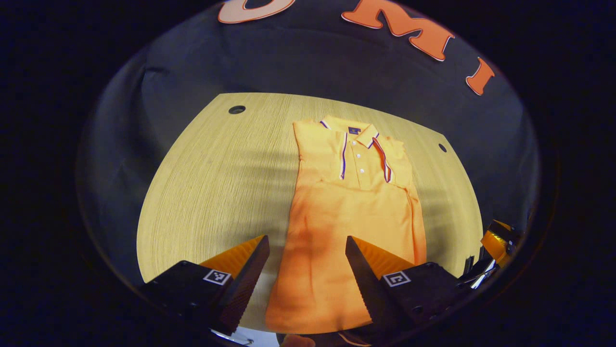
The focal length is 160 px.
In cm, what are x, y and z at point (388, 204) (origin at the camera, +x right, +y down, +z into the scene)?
(17.3, 6.7, 29.3)

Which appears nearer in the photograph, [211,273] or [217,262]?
[211,273]

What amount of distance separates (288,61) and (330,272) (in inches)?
24.96

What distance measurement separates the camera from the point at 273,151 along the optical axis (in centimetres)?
34.5

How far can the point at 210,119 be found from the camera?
390 mm

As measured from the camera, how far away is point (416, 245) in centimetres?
23.6

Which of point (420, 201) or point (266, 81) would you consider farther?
point (266, 81)

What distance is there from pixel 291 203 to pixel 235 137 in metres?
0.247

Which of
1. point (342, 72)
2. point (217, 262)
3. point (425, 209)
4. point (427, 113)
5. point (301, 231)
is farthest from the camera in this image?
point (427, 113)

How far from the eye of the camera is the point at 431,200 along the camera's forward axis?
1.058ft

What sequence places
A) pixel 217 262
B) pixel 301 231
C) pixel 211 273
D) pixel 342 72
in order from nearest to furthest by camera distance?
pixel 211 273 → pixel 217 262 → pixel 301 231 → pixel 342 72

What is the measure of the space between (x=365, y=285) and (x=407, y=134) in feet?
1.942

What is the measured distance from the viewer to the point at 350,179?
0.319 m

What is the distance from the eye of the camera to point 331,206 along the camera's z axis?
276 millimetres

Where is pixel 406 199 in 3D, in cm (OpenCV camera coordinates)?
(23.2, 6.0, 30.6)

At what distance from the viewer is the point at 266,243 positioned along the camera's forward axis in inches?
5.50

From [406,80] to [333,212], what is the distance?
1.825 feet

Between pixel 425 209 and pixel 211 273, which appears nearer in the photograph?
pixel 211 273

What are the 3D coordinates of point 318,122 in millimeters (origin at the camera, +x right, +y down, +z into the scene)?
(32, -181, 430)

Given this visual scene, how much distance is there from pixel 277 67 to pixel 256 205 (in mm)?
495

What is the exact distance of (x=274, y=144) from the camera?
35.7 cm

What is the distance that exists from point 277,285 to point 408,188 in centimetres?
36.7

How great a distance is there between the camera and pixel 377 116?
0.517 m
